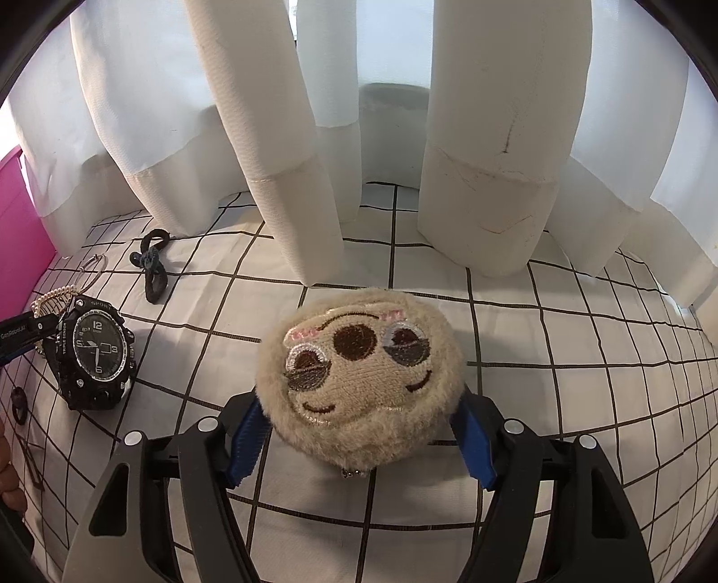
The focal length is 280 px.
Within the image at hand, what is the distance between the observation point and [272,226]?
0.125m

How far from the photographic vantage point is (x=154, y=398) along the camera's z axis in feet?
0.362

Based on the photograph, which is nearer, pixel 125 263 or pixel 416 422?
pixel 416 422

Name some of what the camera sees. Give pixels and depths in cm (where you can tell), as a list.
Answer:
- black sport watch [97,352]
- plush sloth-face charm [359,372]: 8.3 cm
- checked cloth [561,341]: 12.9 cm

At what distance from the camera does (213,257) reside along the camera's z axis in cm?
16.7

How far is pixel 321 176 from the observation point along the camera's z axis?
11.0cm

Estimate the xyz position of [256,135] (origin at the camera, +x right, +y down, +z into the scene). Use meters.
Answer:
(-0.039, -0.064, 0.084)

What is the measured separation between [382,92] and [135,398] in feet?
0.818

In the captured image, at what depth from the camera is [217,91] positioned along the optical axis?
6.9 cm

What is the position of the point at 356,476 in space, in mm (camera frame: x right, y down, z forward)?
(-2, 69, 96)

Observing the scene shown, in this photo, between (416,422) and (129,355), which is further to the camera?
(129,355)

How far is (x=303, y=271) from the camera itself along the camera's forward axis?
144 millimetres

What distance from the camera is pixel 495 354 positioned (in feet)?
0.417

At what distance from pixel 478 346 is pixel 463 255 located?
0.184 ft

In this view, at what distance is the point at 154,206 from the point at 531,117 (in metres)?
0.244

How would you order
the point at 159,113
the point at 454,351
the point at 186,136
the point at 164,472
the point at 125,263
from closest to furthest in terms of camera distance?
the point at 164,472, the point at 454,351, the point at 159,113, the point at 186,136, the point at 125,263

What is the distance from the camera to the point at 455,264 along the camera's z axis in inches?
6.35

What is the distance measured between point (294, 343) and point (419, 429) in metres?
0.049
